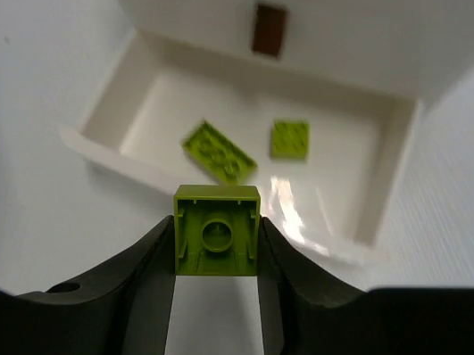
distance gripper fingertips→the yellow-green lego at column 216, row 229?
Approximately 1.6 centimeters.
